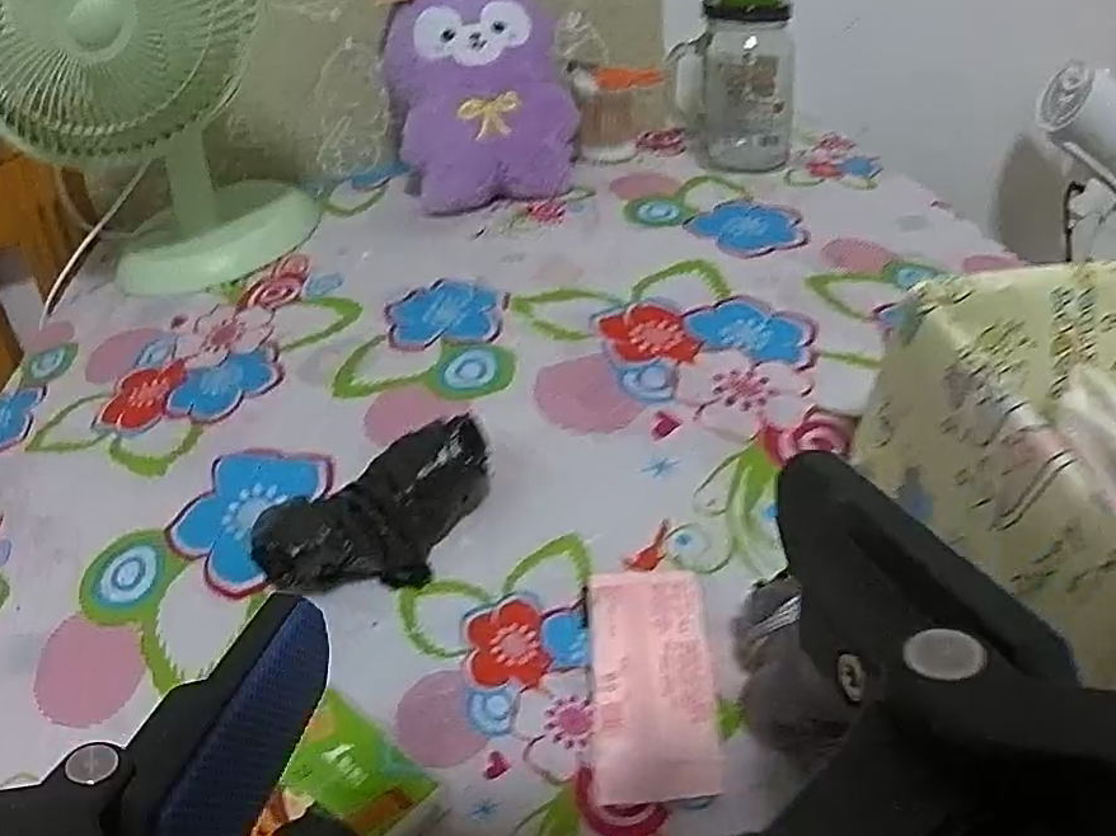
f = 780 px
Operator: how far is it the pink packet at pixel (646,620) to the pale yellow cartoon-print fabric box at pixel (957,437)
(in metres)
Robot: 0.122 m
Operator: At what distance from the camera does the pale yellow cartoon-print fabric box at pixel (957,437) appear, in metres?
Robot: 0.236 m
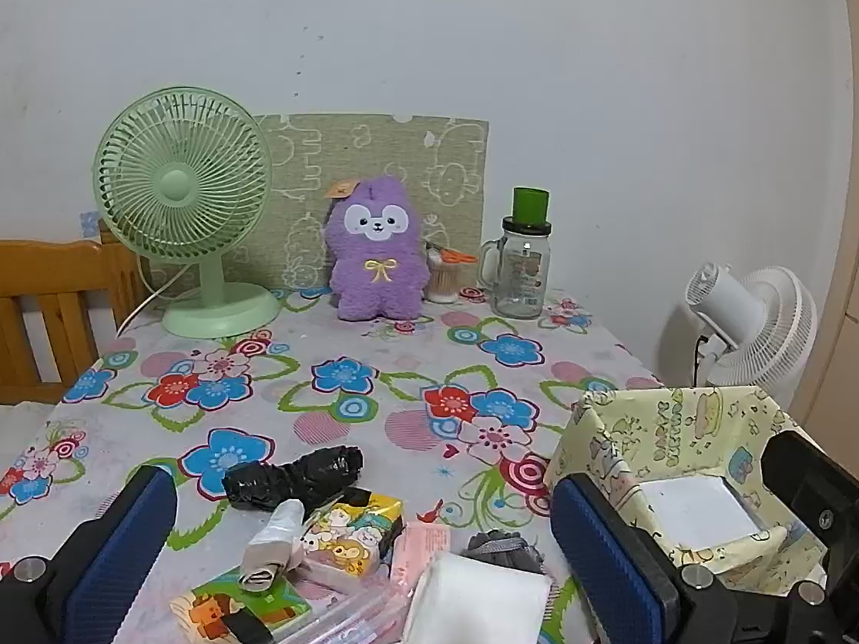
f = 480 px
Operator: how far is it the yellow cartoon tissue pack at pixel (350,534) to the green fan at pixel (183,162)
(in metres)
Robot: 0.413 m
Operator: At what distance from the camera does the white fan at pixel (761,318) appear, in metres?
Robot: 0.632 m
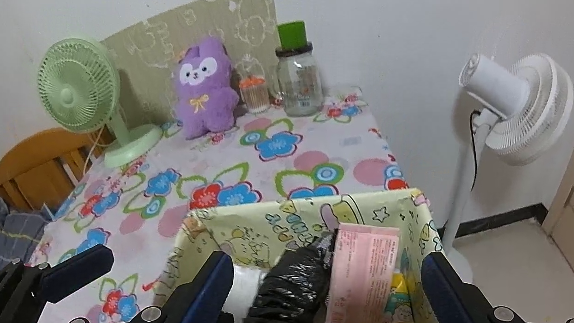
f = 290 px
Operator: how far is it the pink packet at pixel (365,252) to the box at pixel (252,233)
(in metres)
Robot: 0.103 m
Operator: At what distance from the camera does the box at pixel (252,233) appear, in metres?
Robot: 0.228 m
